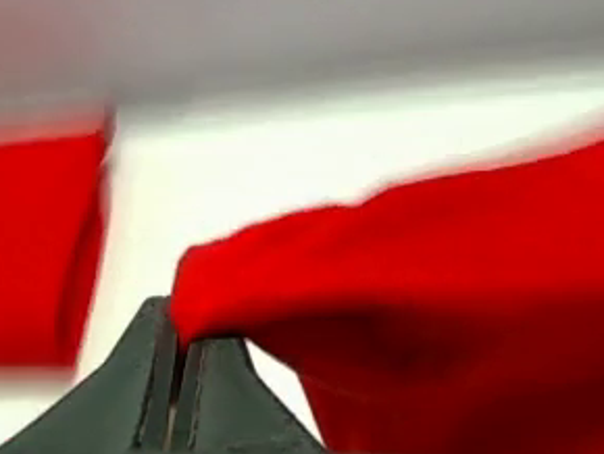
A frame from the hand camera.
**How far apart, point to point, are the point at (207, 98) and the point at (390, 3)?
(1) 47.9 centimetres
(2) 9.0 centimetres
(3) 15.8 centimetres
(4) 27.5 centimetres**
3

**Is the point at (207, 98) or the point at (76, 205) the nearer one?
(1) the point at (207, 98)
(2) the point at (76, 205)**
2

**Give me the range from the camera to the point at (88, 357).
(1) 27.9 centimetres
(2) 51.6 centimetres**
2

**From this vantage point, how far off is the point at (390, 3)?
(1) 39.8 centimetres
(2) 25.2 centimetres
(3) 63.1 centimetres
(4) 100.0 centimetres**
3

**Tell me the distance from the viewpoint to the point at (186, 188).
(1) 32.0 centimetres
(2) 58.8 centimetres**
2

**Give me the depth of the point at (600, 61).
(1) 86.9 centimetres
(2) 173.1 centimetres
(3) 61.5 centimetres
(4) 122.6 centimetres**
3

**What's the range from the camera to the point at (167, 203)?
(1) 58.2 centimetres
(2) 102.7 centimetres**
1

